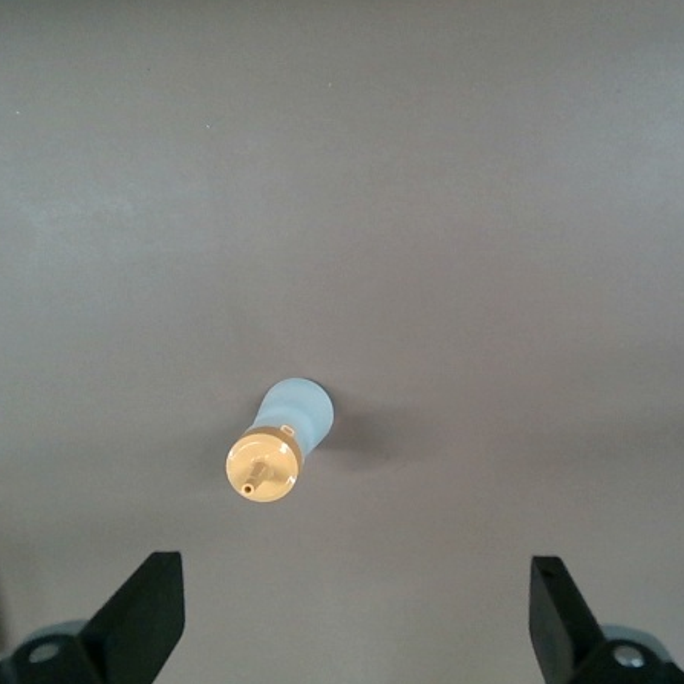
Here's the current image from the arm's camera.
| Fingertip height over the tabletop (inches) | 16.3 |
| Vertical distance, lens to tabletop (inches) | 22.3 |
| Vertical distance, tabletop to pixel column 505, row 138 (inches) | 0.0 |
